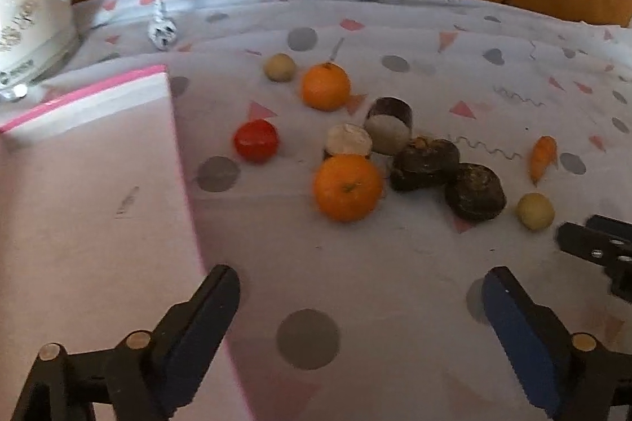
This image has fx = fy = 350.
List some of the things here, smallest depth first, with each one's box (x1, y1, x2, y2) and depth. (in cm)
dark brown vegetable: [445, 163, 506, 222]; 21.0 cm
dark brown vegetable: [390, 138, 460, 192]; 21.3 cm
beige round vegetable: [515, 193, 555, 232]; 21.4 cm
red tomato: [233, 119, 279, 163]; 21.5 cm
dark brown vegetable: [364, 97, 413, 156]; 23.5 cm
orange carrot: [529, 136, 558, 185]; 26.4 cm
beige round vegetable: [263, 53, 297, 82]; 28.3 cm

